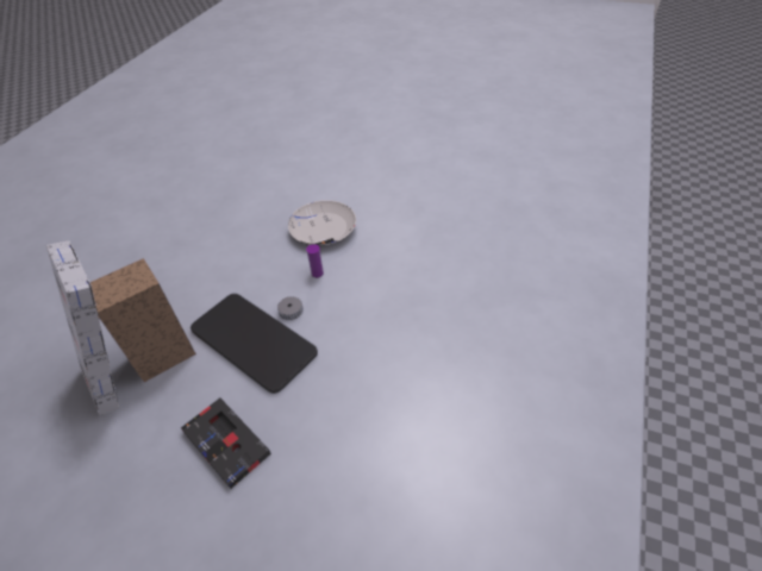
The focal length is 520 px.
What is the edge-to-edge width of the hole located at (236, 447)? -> About 0.4 inches
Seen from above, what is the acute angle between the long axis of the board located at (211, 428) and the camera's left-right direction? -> About 44°
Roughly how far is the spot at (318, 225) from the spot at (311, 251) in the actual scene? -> About 4.5 inches
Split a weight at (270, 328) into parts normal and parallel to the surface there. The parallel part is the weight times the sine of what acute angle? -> About 0°
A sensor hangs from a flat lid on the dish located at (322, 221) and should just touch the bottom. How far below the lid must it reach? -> About 0.5 inches
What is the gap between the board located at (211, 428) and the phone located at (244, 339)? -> About 1.6 inches
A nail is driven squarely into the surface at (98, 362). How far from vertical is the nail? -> About 90°
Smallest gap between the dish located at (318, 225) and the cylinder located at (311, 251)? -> About 1.3 inches
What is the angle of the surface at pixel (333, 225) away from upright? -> About 90°
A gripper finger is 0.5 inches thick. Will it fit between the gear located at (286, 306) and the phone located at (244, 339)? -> No
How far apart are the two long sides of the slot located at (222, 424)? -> About 0.7 inches
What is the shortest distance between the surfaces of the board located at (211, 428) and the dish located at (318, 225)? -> About 10.0 inches
